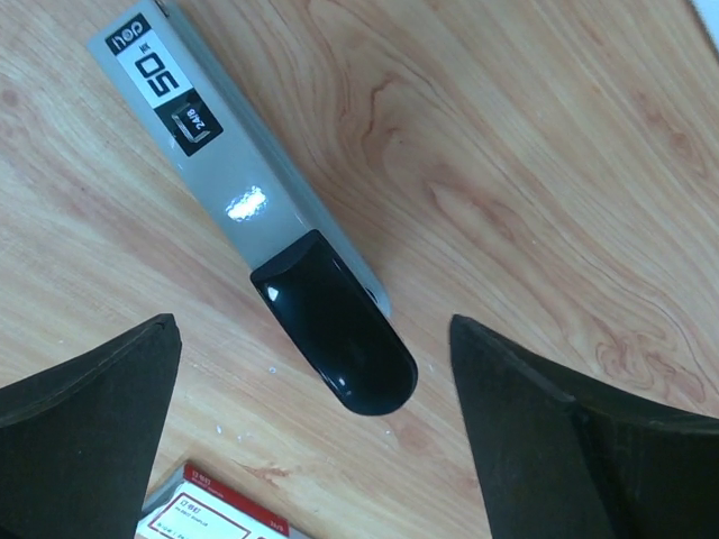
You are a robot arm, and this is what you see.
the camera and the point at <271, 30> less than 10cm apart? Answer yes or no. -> no
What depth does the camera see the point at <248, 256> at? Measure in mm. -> 141
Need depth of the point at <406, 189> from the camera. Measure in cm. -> 19.8
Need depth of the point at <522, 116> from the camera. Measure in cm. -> 19.8
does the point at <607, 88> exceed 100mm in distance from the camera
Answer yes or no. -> yes
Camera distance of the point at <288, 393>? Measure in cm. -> 22.2
